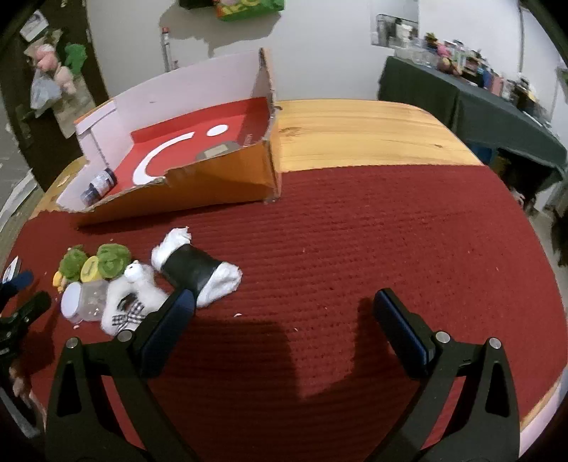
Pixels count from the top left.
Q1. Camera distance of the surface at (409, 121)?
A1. 11 inches

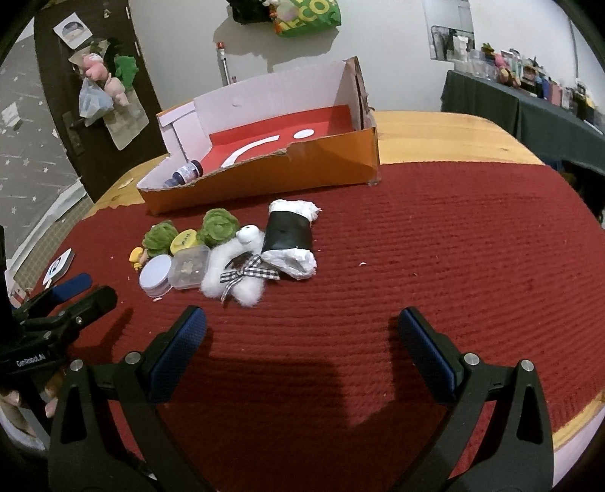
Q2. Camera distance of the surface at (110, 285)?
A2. 7 inches

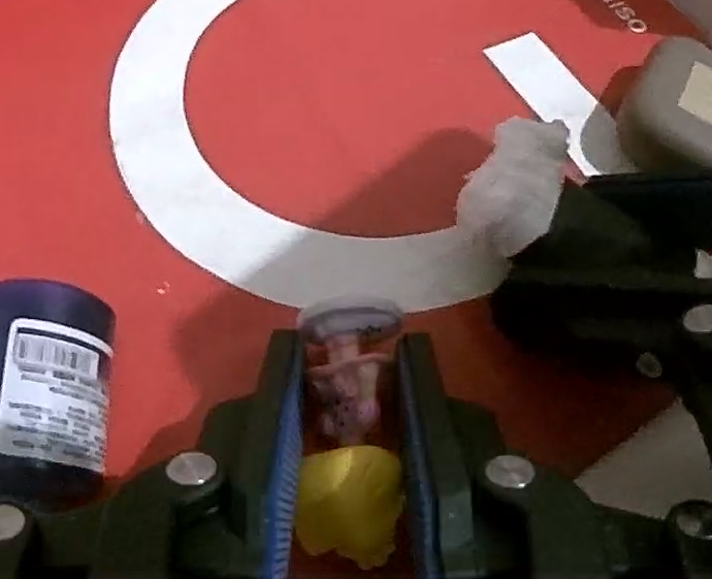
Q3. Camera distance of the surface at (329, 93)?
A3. 7 inches

